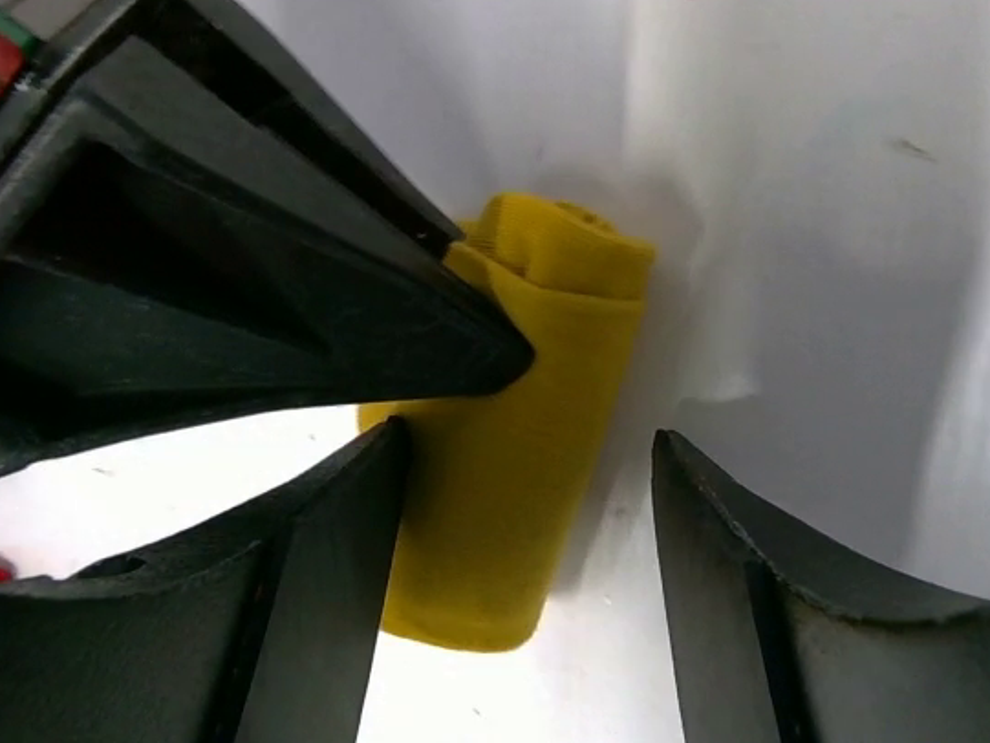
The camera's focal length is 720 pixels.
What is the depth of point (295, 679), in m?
0.087
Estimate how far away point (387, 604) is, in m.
0.146
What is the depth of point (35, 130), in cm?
7.4
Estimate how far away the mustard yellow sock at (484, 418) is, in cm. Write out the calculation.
True size ~ 9.1 cm
Endpoints: (405, 636), (562, 204)
Size in the image = sqrt((562 - 405)**2 + (636 - 204)**2) = 460 px
Depth = focal length * true size / size in the image = 720 * 9.1 / 460 = 14.2 cm
